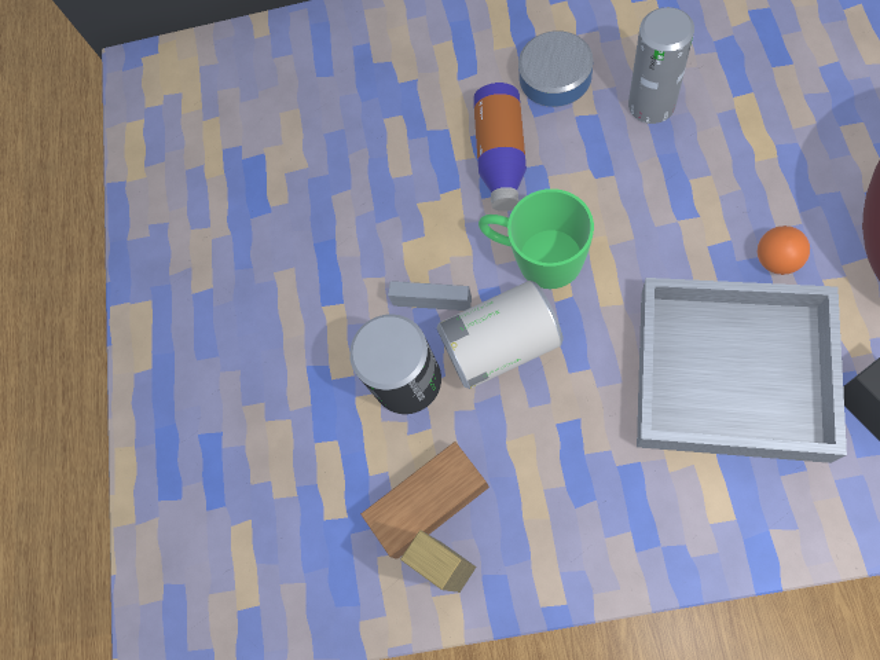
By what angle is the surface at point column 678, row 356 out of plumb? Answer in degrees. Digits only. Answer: 90
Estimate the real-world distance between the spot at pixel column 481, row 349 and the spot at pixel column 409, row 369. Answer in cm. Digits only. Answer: 8
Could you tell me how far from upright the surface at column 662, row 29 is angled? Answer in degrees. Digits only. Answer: 90
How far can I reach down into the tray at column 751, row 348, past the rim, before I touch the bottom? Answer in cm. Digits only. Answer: 3
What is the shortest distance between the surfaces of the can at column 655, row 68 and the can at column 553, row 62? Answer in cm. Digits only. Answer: 5
